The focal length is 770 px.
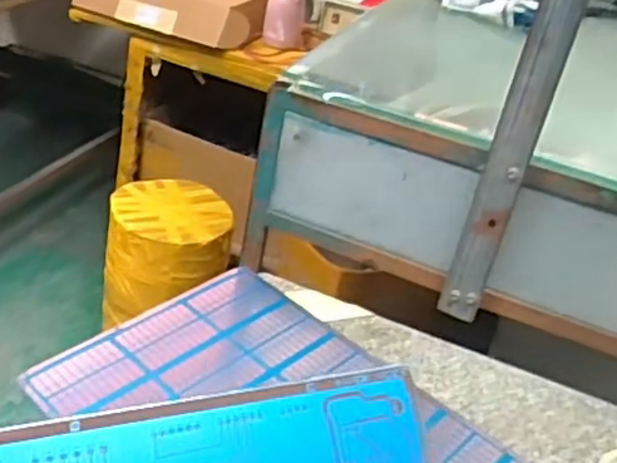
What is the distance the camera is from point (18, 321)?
5.027 feet

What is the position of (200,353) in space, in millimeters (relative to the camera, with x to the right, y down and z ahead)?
(-114, 125, 803)

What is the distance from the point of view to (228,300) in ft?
2.874

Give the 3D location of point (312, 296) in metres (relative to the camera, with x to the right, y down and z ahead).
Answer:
(0.003, 0.075, 0.920)

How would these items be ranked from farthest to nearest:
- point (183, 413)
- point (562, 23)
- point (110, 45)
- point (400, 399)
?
point (110, 45)
point (562, 23)
point (400, 399)
point (183, 413)

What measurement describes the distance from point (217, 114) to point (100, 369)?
2.789 feet

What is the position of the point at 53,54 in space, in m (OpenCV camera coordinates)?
(-0.734, -0.508, 2.107)

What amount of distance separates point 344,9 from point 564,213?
87.3cm

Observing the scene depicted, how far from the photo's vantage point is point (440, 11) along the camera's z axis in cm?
125.0

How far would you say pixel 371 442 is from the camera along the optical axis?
0.337m

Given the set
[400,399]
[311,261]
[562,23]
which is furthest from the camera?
[311,261]

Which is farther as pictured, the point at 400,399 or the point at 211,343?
the point at 211,343

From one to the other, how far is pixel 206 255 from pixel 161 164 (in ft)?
1.268

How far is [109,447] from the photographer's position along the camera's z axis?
287mm

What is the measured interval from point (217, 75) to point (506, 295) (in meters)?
0.770

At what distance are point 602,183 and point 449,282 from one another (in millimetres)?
186

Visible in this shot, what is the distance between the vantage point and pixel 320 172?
882 millimetres

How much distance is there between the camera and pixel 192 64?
4.768ft

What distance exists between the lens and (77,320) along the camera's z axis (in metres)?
1.584

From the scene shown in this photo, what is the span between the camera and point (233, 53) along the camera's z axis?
55.29 inches

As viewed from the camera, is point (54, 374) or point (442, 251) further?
point (442, 251)

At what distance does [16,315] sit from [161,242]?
0.498 metres

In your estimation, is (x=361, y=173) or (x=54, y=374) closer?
(x=54, y=374)
